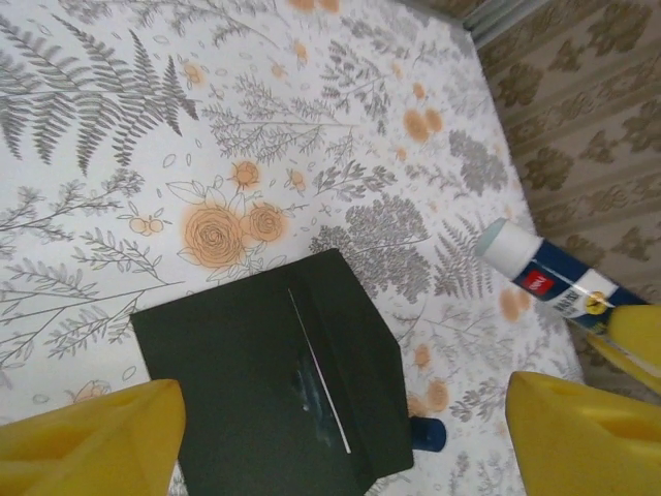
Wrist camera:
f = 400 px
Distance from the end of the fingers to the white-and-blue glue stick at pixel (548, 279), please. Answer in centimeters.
12.5

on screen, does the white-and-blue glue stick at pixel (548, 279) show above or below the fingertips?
above

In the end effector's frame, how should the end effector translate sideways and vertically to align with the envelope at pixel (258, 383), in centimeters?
left: 5.1 / down: 12.1

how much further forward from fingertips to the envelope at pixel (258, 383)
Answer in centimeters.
12.7

